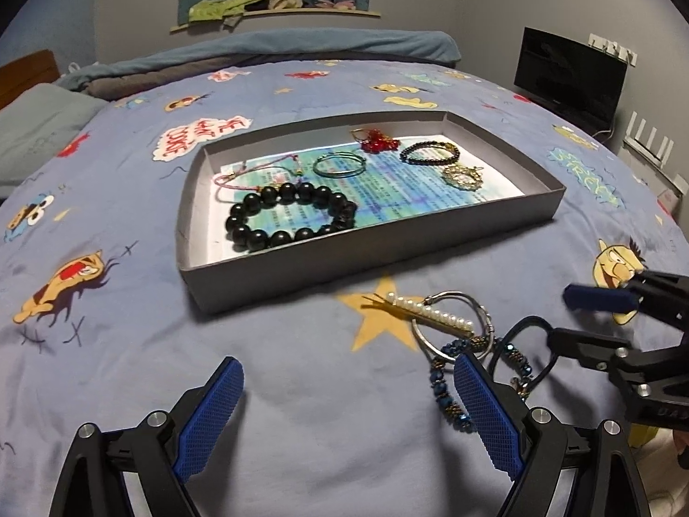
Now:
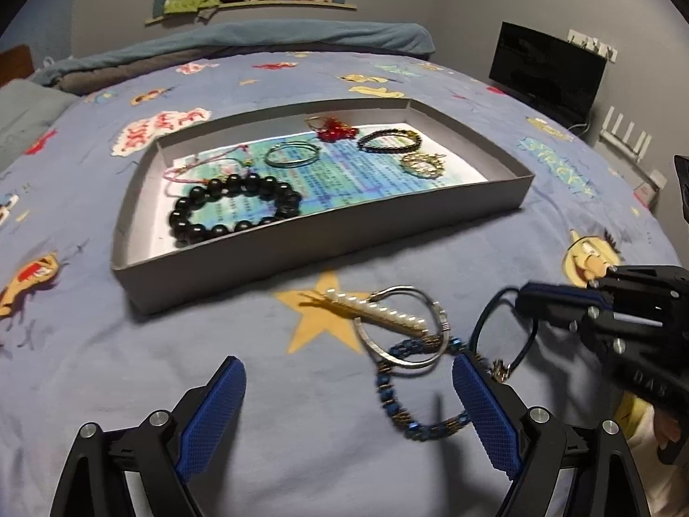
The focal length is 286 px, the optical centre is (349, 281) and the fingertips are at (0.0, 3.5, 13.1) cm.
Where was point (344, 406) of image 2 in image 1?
[402, 399]
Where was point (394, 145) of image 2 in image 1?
[434, 158]
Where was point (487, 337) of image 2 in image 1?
[526, 339]
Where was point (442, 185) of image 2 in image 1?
[482, 198]
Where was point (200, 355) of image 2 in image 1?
[268, 353]
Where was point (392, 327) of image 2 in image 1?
[444, 328]
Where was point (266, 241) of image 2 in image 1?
[328, 249]
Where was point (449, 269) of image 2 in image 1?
[492, 276]
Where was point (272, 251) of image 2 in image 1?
[333, 258]
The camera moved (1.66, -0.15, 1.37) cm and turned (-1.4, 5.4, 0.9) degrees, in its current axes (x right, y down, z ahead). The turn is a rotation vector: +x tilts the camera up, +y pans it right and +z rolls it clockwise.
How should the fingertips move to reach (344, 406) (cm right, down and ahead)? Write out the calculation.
Same point in image 1: (402, 399)
Lens distortion: too large to triangulate
Depth by eye ≈ 11.9 cm
Right of the camera ≈ -0.2 cm
Down from the camera ≈ 5.6 cm
From the fingertips = (right, down, depth) − fingertips = (-0.2, 5.6, 11.9) − (0.0, 3.5, 13.1) = (-0.2, 2.1, -1.2) cm
Is that point where the fingertips would close? maybe
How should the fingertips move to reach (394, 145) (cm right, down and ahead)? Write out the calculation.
Same point in image 1: (434, 158)
Lens distortion: too large to triangulate
Depth by eye ≈ 26.5 cm
Right of the camera ≈ 4.6 cm
Down from the camera ≈ -13.7 cm
From the fingertips = (right, down, depth) − fingertips = (4.6, -13.7, 26.5) − (0.0, 3.5, 13.1) = (4.6, -17.2, 13.4) cm
Is that point where the fingertips would close? no
